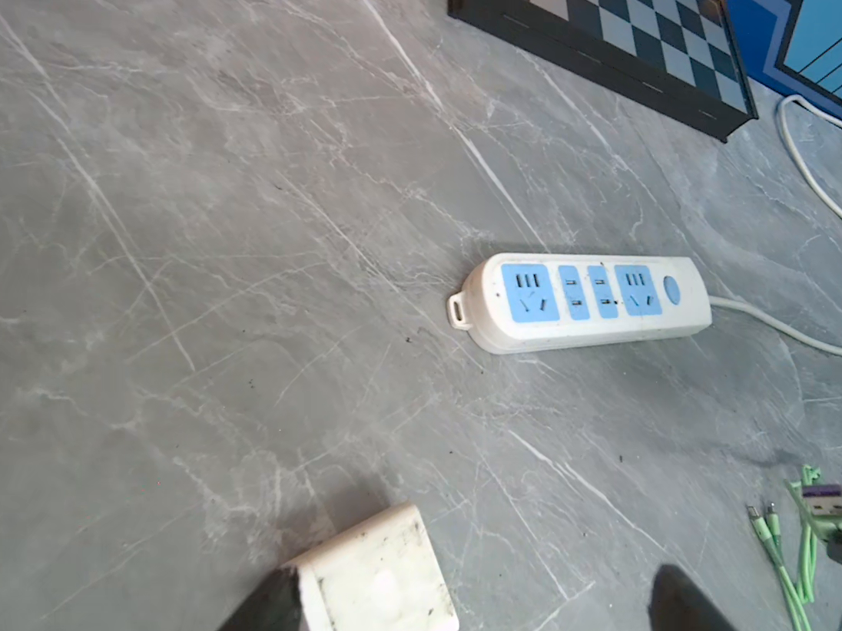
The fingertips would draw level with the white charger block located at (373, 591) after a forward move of 73 millimetres.
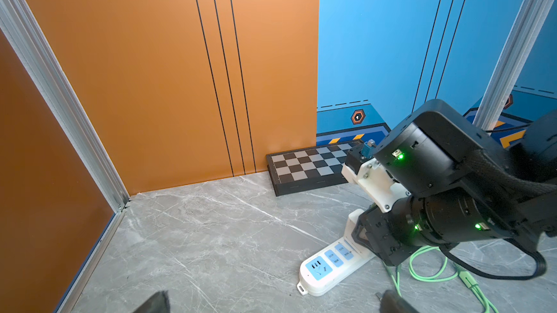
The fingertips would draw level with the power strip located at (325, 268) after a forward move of 195 millimetres.
